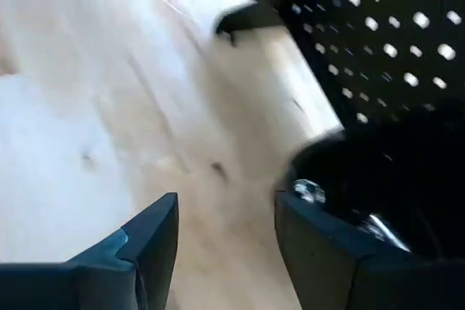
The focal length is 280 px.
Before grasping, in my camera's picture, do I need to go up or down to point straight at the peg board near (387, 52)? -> up
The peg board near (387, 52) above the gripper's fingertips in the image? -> yes
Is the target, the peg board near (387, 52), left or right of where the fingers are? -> right
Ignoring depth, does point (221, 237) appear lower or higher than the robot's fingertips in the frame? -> lower
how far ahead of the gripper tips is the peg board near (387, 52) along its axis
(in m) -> approx. 0.11 m
